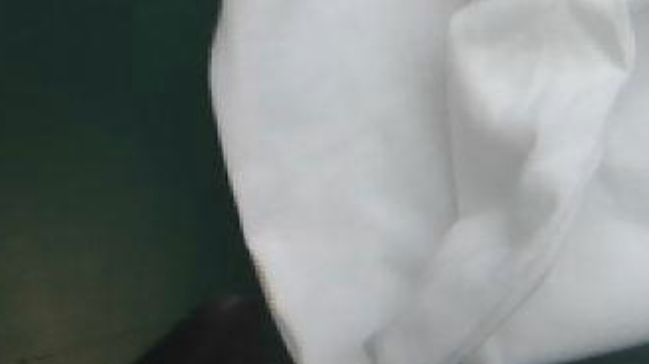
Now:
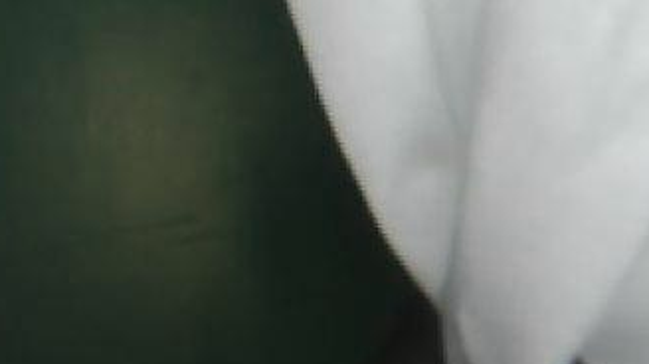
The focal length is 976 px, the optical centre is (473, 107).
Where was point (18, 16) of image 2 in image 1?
[59, 181]
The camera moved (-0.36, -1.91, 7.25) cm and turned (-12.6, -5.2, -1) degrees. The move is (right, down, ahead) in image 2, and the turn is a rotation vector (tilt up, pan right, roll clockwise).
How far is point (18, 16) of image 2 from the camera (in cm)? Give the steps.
In image 1: (59, 181)
Lens distortion: small
Corrected for the turn = (59, 181) rotated by (12.6, 5.2, 1) degrees = (158, -40)
Shift in x = 158 − 18 = 140 px
Pixels from centre = 158 − 473 = -315 px
Depth = (focal length × move right − pixels from centre × move ahead) ÷ shift = (976 × (-0.36) − (-315) × 7.25) ÷ 140 = (-351.36 − (-2283.75)) ÷ 140 = 1932.39 ÷ 140 = 13.8 cm
